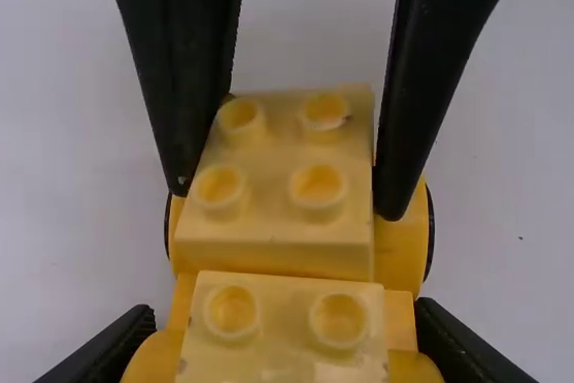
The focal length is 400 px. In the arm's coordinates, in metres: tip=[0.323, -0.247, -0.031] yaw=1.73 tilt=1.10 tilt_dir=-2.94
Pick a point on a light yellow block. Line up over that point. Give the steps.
Light yellow block: pixel (278, 349)
Spot straight below the gripper: (281, 324)
Offset right in the picture ≈ 0.002 m
Offset up in the picture ≈ -0.013 m
Picture right, in the arm's axes = (cos(yaw), sin(yaw)) = (cos(1.73), sin(1.73)) = (-0.159, 0.987)
Picture up, in the arm's axes = (-sin(yaw), cos(yaw)) = (-0.987, -0.159)
Move = offset right × picture right + offset up × picture up = 0.002 × (-0.159, 0.987) + (-0.013) × (-0.987, -0.159) = (0.013, 0.004) m
Target = tip + move = (0.323, -0.247) + (0.013, 0.004) = (0.336, -0.243) m
Distance to move = √(0.013² + 0.004²) = 0.014 m
Lined up already (within 0.02 m)? 0.014 < 0.02, so yes
